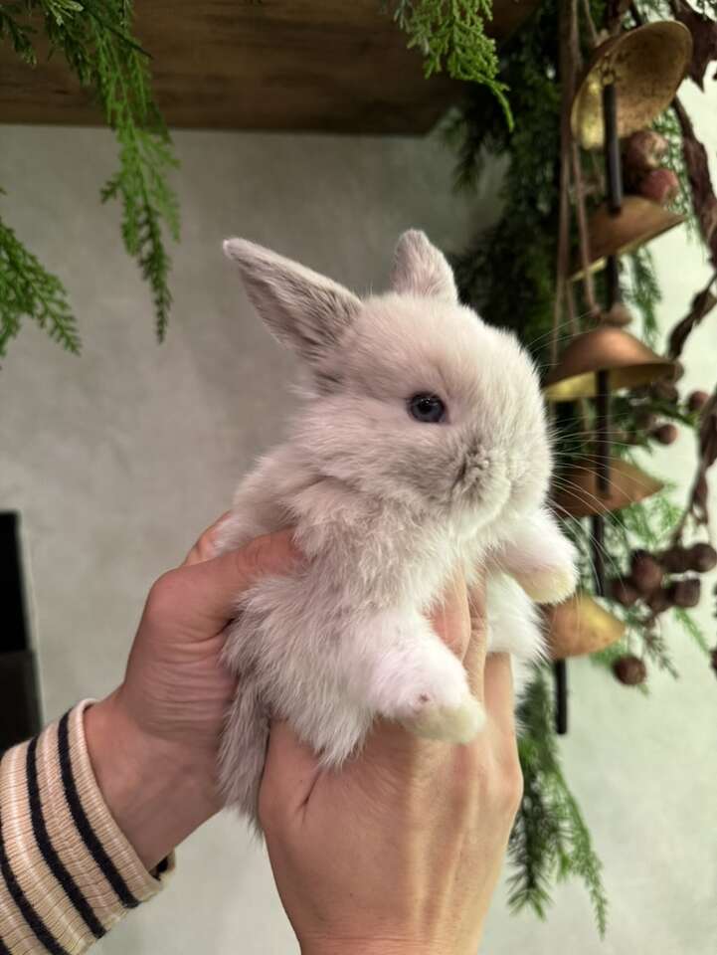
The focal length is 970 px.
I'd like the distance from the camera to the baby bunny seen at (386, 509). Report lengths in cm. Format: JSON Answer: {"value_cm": 29.3}
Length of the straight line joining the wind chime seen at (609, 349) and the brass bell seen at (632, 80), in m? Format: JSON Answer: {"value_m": 0.105}
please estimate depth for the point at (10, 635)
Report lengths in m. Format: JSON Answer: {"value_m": 0.510}
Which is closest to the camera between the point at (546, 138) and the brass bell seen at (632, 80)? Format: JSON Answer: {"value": "brass bell seen at (632, 80)"}
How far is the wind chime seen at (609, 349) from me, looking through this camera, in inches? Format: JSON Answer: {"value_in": 13.2}
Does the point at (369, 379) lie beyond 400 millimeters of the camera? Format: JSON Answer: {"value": false}
